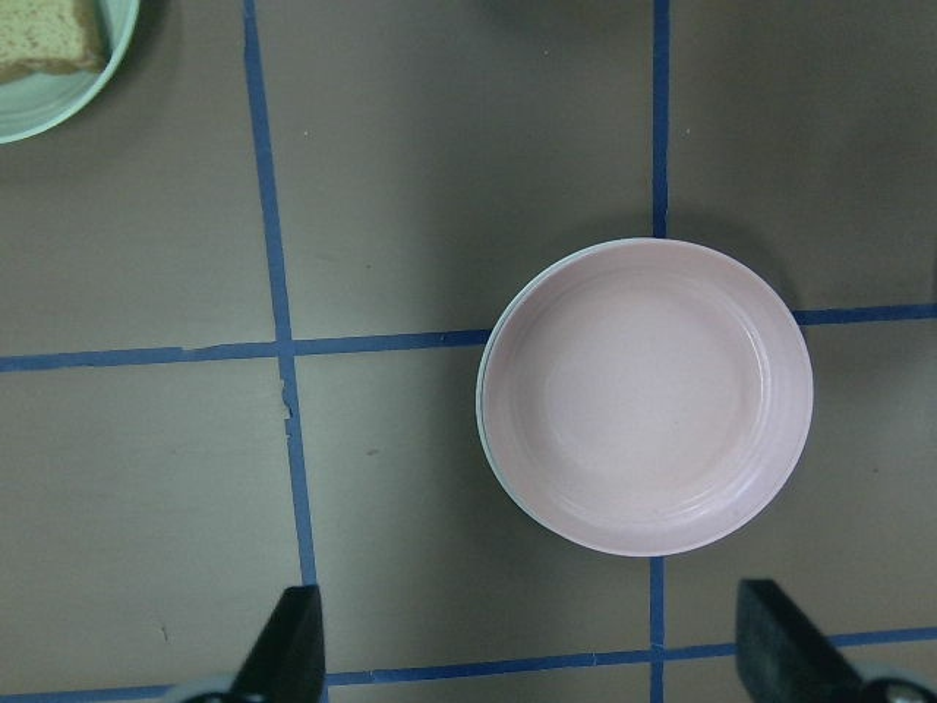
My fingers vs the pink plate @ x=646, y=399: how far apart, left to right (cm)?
Right by 10.0 cm.
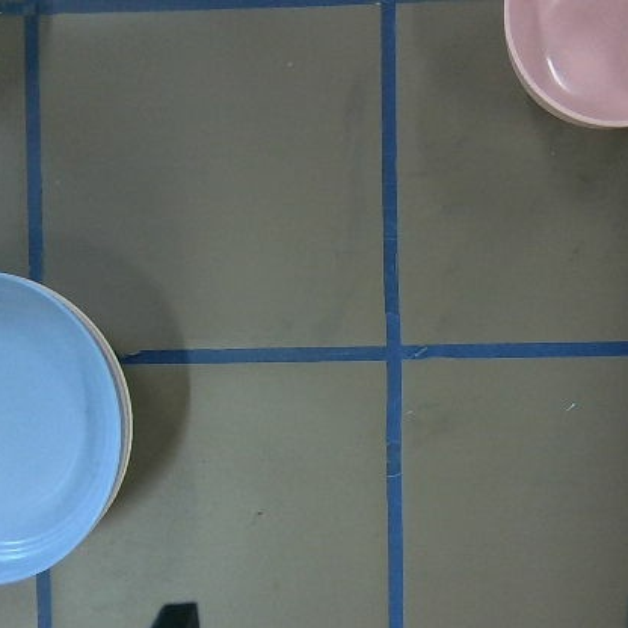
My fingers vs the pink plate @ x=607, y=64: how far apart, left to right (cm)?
Right by 15.1 cm.
